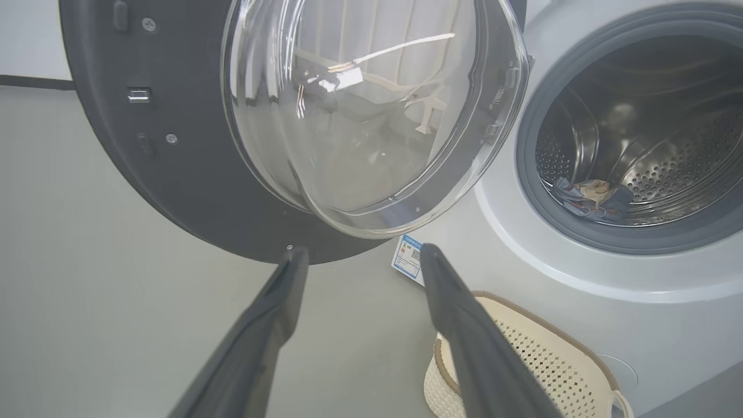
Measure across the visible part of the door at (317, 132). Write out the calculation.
True size ≈ 35.1 cm
Opposite edges: (94, 132), (509, 132)
Size in the image = 509 - 94 = 415 px
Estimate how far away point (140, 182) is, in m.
0.20
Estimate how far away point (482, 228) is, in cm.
52.7
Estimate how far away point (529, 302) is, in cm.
52.8
